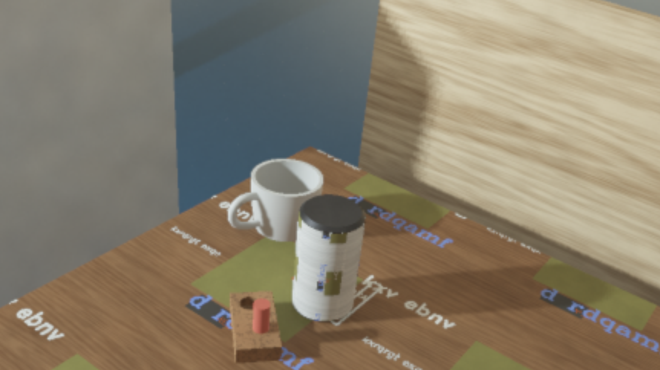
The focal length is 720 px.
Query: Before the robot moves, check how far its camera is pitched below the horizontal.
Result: 31°
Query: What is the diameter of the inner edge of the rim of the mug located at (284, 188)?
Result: 3.0 inches
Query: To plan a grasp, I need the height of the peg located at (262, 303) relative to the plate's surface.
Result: 1.2 inches
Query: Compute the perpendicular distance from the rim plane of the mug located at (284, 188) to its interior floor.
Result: 2.5 inches
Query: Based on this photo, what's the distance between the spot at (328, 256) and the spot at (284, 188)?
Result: 9.0 inches
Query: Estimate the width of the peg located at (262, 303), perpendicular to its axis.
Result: 0.6 inches
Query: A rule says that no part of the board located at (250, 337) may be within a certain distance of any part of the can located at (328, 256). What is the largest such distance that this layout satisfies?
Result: 0.9 inches
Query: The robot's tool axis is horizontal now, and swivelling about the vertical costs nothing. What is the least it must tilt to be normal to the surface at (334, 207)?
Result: 90°
